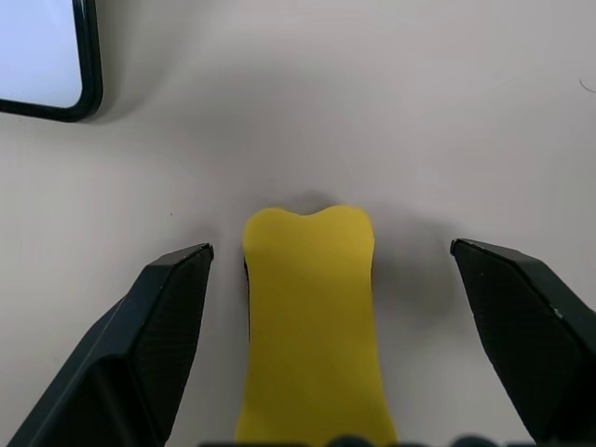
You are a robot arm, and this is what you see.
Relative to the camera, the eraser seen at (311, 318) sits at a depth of 9.1 centimeters.
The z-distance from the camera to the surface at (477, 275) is 9.1 centimeters.
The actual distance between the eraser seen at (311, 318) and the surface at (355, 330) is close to 1.1 centimeters.
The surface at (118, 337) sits 6.0 centimeters from the camera.
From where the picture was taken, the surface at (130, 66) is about 11.0 centimeters away.
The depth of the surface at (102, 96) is 10.9 centimeters.
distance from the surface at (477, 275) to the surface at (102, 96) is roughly 11.6 centimeters
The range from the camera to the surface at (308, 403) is 8.4 centimeters.
